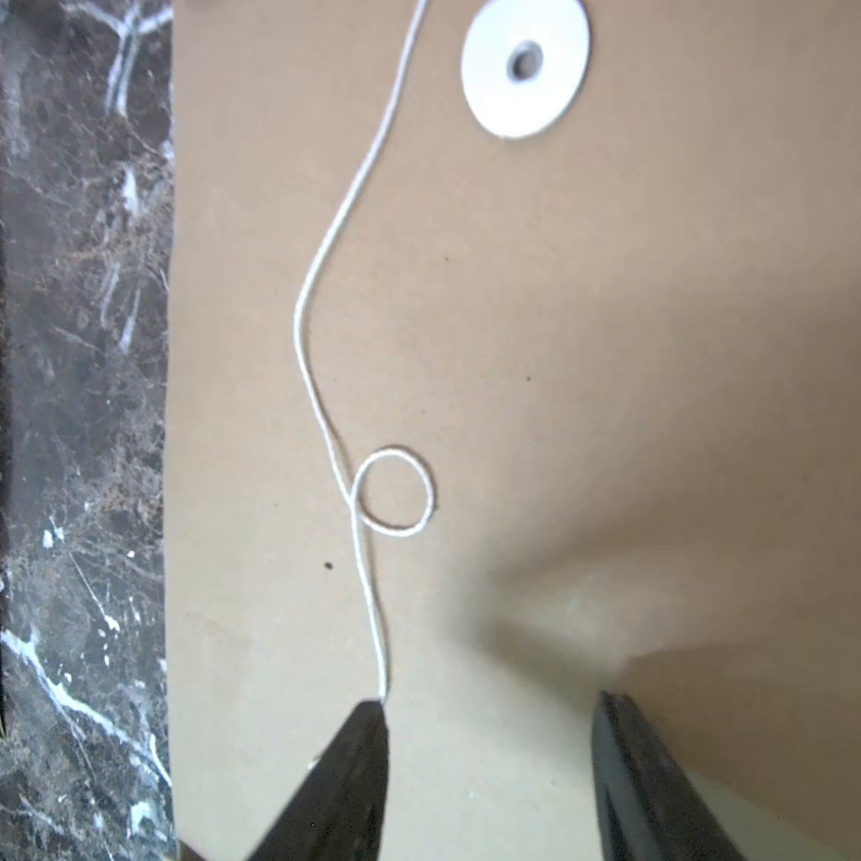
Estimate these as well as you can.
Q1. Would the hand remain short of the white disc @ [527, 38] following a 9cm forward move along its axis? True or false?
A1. False.

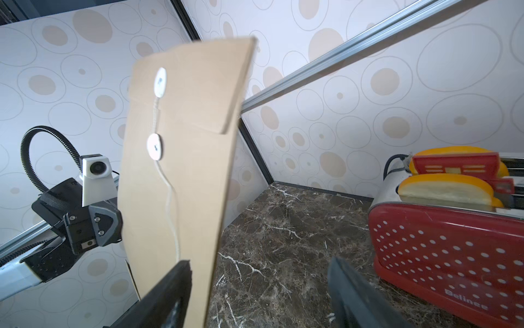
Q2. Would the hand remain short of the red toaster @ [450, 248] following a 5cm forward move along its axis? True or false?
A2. True.

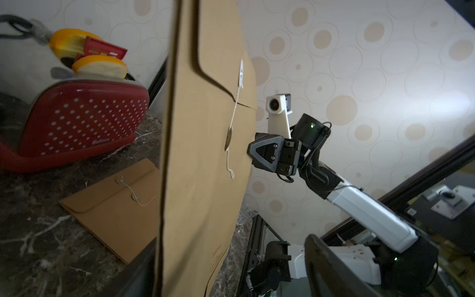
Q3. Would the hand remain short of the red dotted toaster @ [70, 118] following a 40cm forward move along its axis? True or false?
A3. False.

